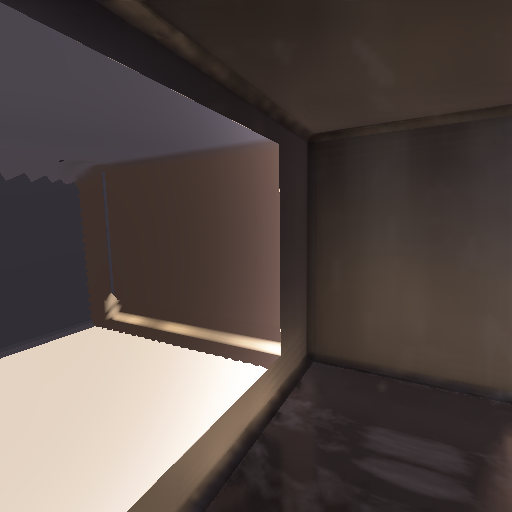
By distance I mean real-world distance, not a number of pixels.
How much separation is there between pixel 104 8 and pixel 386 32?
4.29 inches

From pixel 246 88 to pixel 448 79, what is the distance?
11.5cm

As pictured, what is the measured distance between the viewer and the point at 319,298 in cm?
30.3

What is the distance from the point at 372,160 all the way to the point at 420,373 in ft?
0.626

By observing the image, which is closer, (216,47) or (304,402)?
(216,47)

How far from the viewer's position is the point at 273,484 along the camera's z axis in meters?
0.166

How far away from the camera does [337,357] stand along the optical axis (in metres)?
0.301

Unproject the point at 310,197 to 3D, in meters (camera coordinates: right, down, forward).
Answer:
(0.052, -0.056, 0.293)

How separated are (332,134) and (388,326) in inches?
7.12

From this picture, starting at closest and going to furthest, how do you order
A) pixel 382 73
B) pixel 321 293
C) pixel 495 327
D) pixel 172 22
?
pixel 172 22 < pixel 382 73 < pixel 495 327 < pixel 321 293

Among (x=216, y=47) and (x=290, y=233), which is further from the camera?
(x=290, y=233)

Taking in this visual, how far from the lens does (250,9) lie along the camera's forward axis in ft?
0.369

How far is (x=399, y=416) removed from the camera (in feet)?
0.722

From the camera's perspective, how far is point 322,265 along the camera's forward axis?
29.8 cm

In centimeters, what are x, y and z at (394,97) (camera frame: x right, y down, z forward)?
(9.0, -10.3, 19.8)

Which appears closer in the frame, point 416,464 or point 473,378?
point 416,464

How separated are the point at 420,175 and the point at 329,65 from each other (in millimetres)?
140

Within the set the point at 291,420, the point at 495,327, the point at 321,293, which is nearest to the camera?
the point at 291,420

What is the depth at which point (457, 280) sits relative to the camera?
0.808ft

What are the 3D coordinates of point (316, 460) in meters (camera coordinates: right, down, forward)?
(0.036, 0.122, 0.181)

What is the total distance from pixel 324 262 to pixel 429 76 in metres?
0.168

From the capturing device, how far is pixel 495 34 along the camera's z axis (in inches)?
5.15

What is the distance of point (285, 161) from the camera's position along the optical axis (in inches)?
9.50
